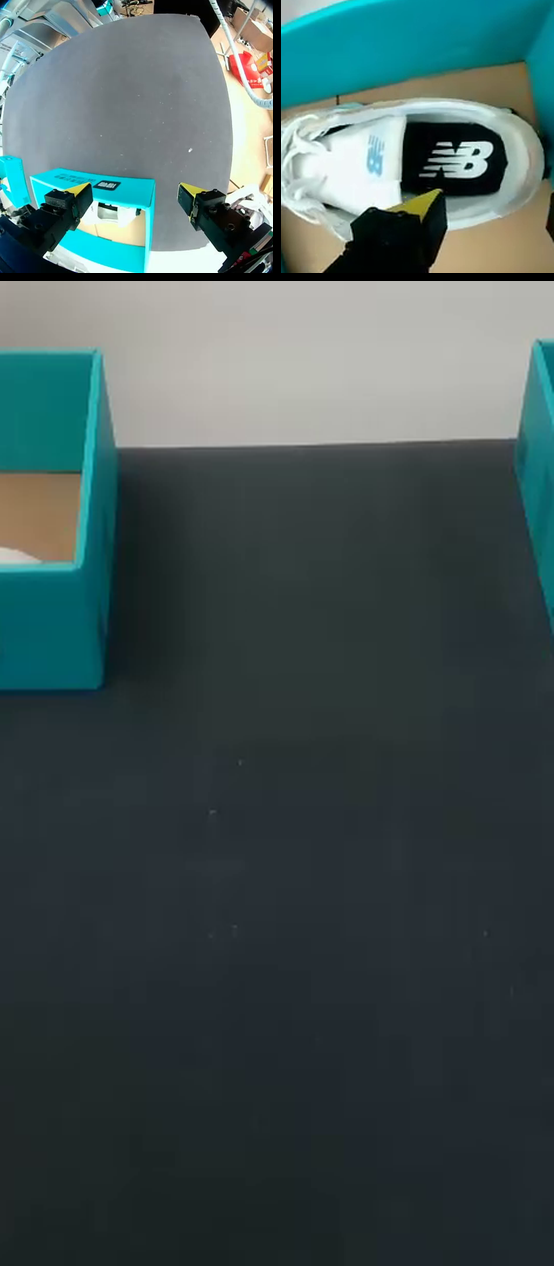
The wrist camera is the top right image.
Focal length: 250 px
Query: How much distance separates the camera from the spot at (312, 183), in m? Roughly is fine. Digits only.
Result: 0.17
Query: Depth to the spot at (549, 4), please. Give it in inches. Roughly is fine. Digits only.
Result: 5
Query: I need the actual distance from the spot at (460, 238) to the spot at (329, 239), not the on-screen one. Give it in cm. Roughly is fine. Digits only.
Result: 15
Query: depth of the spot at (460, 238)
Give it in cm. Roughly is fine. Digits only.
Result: 23
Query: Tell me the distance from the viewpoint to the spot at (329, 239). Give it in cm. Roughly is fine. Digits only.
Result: 26
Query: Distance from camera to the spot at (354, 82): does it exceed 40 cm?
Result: Nope.
